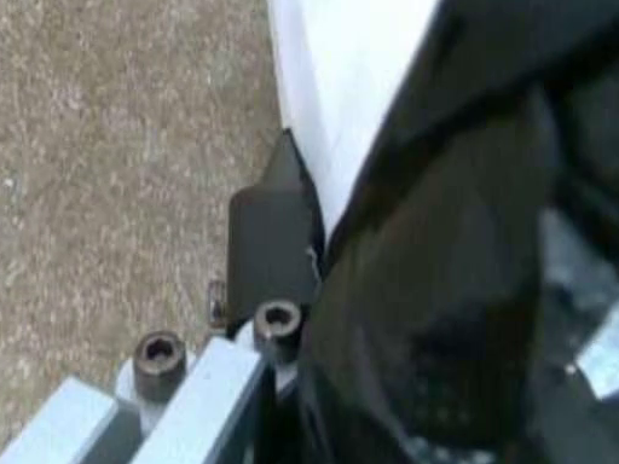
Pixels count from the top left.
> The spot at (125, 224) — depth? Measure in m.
~0.259 m
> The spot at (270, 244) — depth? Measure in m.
~0.114 m
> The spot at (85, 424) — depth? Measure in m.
~0.075 m
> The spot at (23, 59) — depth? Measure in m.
~0.243 m
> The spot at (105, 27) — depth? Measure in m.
~0.260 m
